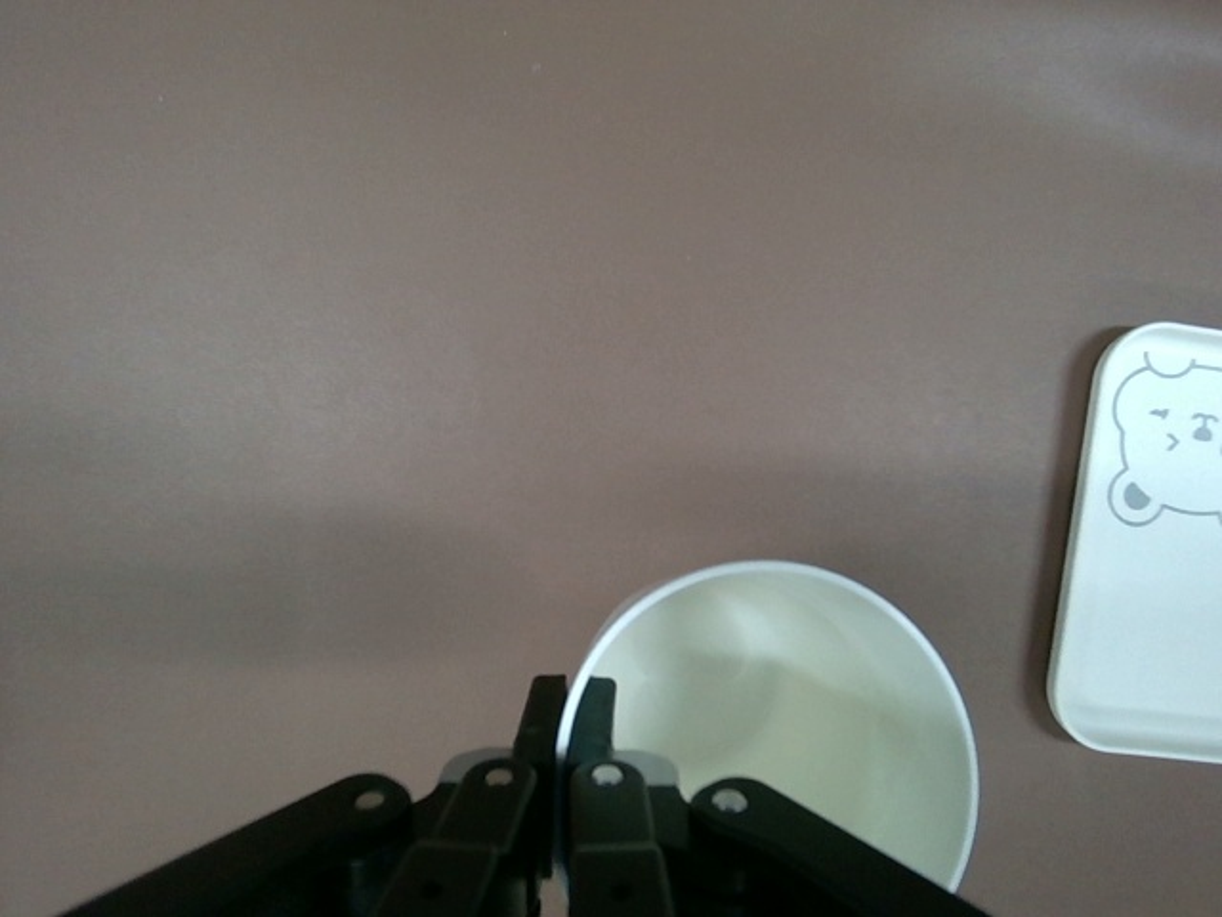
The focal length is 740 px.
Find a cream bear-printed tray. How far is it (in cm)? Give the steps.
Position in the image: (1135, 677)
Opposite edges: (1135, 331), (1135, 753)
Span in the image = 753 - 331 = 422 px
Real span ≈ 21.9 cm
Distance = focal length * real span / span in the image = 740 * 21.9 / 422 = 38.4 cm
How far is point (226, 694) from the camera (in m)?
0.36
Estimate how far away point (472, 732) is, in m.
0.37
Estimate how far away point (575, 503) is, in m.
0.37
